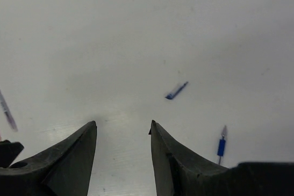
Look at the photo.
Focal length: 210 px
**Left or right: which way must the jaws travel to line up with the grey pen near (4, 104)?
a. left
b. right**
a. left

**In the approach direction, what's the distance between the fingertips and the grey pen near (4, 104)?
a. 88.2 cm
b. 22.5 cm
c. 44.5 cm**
b. 22.5 cm

